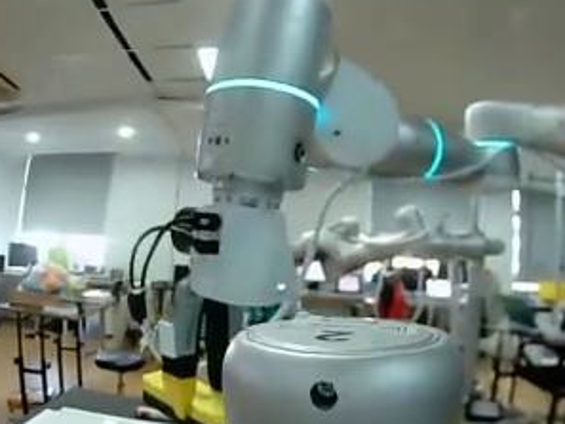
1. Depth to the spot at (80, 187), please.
It's 4.75 m away.
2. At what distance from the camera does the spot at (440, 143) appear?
Close to 0.54 m.
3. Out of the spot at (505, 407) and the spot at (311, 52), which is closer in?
The spot at (311, 52) is in front.
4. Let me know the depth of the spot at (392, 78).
I'd say 3.24 m.
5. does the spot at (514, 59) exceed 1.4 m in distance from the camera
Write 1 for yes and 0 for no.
1
